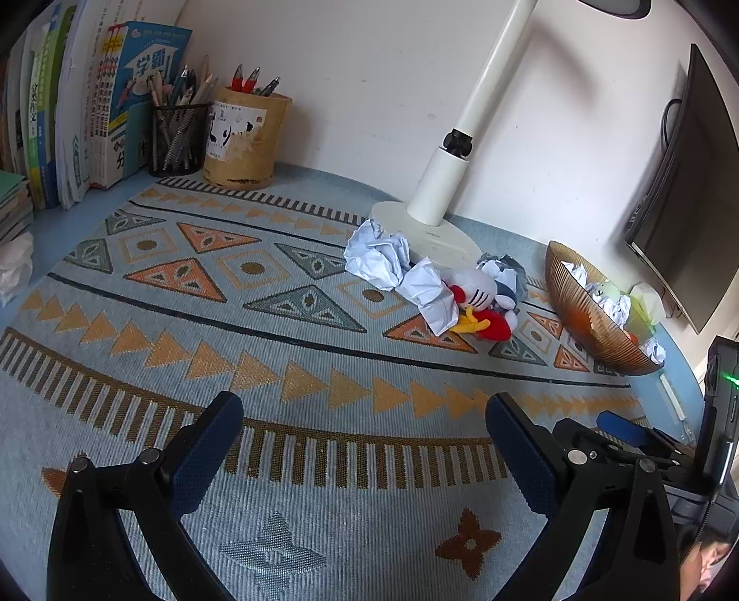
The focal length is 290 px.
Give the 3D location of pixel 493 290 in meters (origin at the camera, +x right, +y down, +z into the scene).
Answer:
(0.109, -0.009, 0.241)

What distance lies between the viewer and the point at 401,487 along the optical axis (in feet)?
0.415

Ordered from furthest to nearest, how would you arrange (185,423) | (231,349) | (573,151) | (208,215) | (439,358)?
1. (573,151)
2. (208,215)
3. (439,358)
4. (231,349)
5. (185,423)

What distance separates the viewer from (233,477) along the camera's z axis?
102 mm

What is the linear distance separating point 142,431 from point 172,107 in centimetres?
35.7

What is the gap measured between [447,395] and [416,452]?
5.2 cm

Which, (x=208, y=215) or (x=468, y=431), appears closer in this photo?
(x=468, y=431)

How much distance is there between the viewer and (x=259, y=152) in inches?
11.41

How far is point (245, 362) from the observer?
0.152 metres

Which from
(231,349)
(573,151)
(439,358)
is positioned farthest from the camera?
(573,151)

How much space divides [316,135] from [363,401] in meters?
0.356

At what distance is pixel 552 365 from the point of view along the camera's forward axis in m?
0.262

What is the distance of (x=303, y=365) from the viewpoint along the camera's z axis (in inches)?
6.53

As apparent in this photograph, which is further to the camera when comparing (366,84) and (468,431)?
(366,84)

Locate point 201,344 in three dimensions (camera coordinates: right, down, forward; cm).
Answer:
(-9.7, 2.5, 14.8)

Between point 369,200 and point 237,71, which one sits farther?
point 369,200

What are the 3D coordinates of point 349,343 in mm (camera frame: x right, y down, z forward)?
(-13, 28, 193)

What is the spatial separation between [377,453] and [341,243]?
206 millimetres

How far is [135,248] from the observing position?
181 mm

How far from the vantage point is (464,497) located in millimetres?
130

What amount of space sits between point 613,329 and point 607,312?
0.078ft

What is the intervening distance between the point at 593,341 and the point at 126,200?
554 millimetres

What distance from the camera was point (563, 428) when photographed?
5.66 inches
